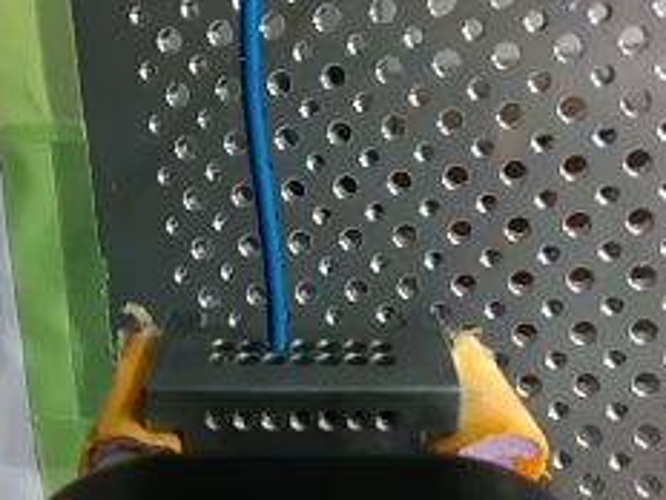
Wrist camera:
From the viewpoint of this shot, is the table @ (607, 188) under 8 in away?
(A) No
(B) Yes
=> (A) No
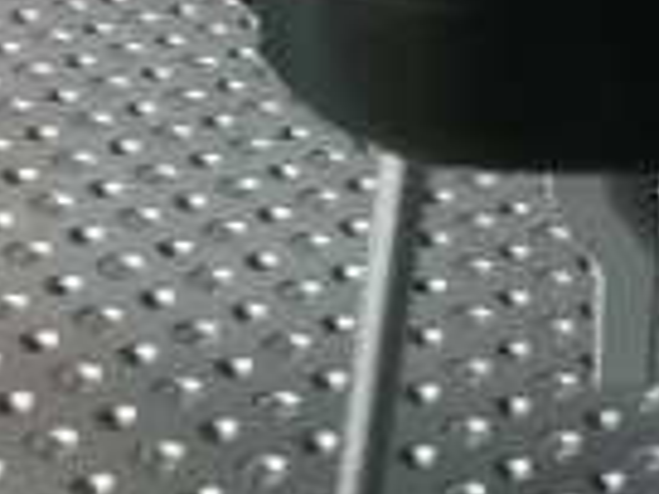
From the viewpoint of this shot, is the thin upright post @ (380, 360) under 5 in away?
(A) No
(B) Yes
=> (A) No
